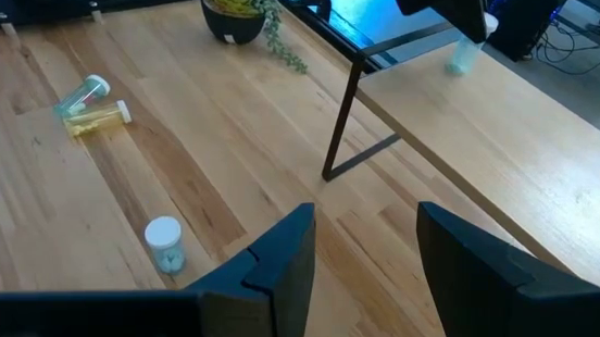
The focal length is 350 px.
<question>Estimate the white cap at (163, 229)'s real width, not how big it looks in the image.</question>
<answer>27 millimetres</answer>
